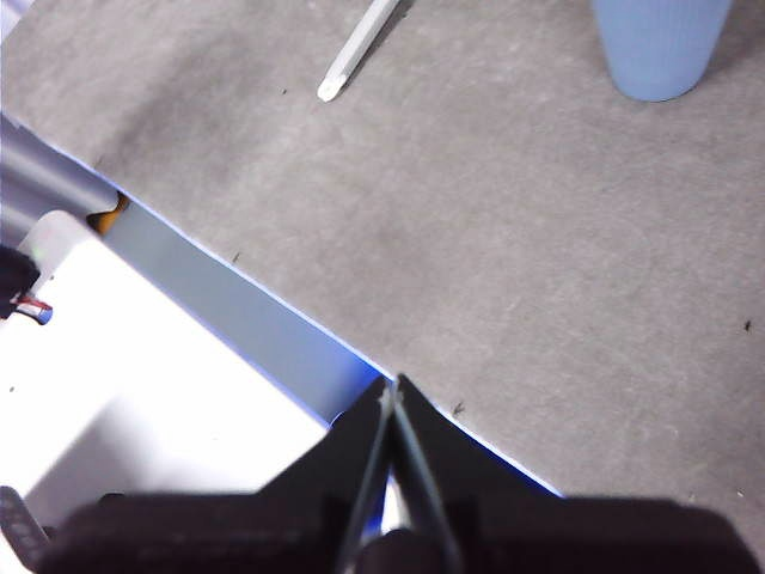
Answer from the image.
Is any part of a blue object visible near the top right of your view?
Yes, its lower part.

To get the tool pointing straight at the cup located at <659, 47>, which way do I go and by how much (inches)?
5.7in right / 3.4in up.

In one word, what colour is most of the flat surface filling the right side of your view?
Grey

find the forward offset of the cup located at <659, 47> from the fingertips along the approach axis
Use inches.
~8.0in.

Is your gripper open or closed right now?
Your gripper looks closed, with its two fingertips together.

